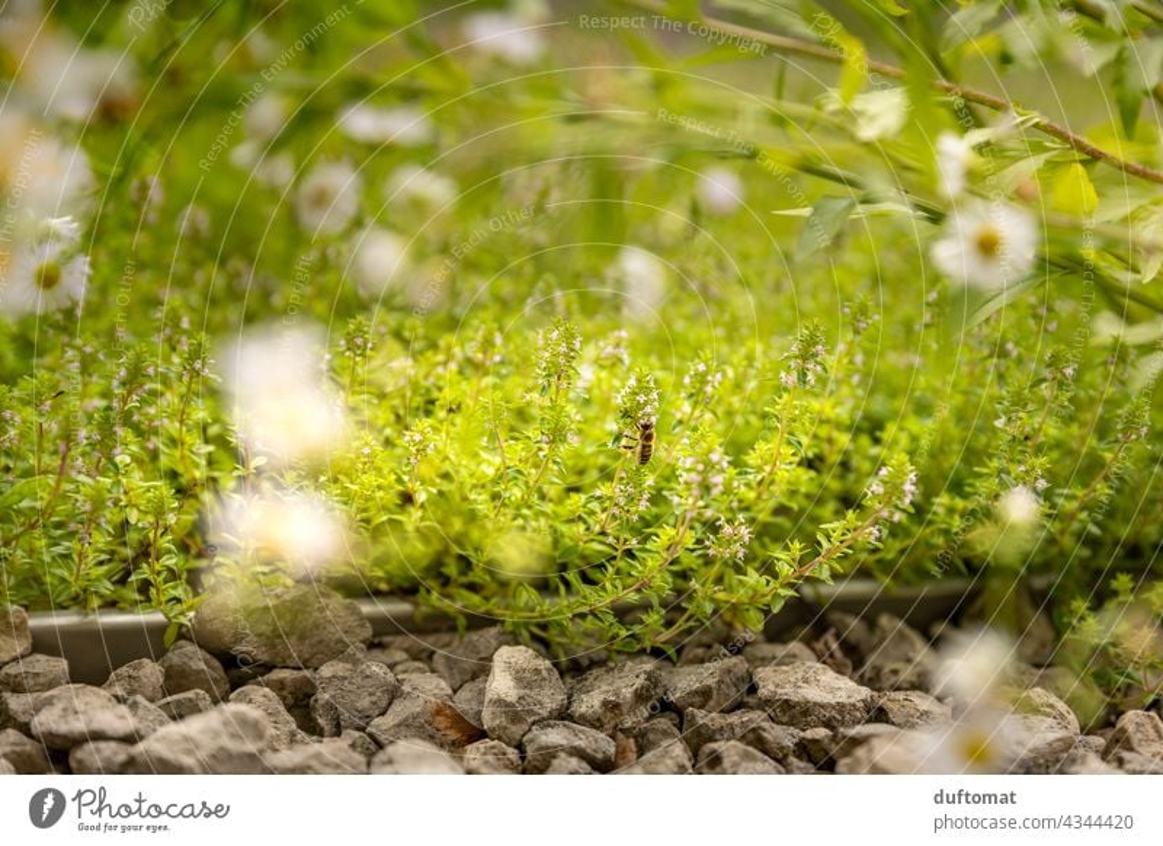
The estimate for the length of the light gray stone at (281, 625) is 2 inches.
